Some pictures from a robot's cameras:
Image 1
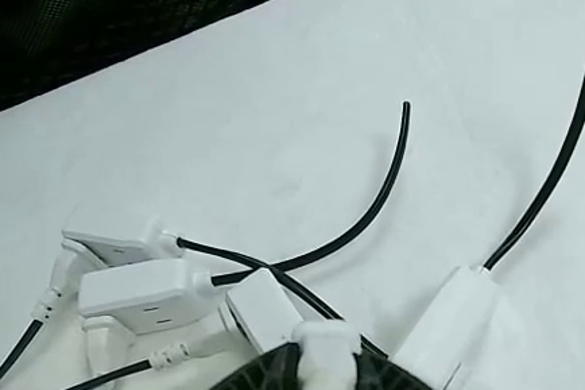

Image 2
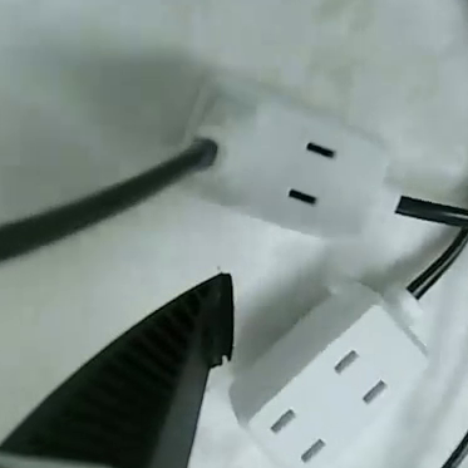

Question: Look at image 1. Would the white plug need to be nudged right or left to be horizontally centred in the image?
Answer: right

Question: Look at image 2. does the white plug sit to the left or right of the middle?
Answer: right

